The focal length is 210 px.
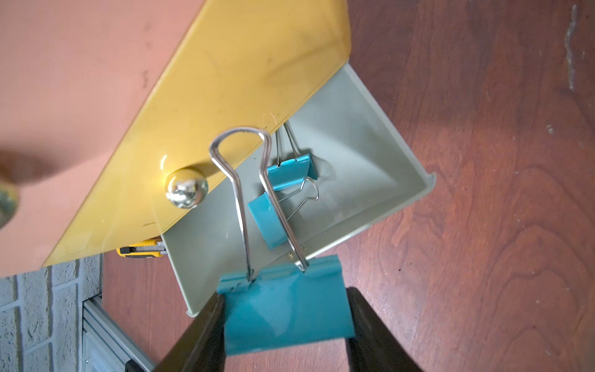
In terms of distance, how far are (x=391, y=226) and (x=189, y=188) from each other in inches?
7.03

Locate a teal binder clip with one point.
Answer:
(287, 309)

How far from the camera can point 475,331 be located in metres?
0.176

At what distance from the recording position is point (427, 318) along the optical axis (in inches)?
7.50

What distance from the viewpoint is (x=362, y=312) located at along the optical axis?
0.077m

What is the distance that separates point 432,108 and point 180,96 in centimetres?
19.6

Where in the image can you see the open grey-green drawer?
(370, 154)

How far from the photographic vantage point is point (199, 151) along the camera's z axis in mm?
102

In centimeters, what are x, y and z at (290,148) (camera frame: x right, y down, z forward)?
(0.1, -3.3, 21.4)

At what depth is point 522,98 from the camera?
0.506 feet

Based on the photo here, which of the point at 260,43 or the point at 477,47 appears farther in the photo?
the point at 477,47

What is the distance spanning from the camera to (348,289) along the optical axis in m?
0.091

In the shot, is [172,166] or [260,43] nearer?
[260,43]

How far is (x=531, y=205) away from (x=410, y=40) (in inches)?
6.10

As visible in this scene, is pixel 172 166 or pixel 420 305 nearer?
pixel 172 166

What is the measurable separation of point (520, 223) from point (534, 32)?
0.130m

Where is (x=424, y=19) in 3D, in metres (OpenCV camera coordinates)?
(0.116, -0.130, 0.177)

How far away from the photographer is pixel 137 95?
0.063 meters

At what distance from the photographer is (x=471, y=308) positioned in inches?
6.93
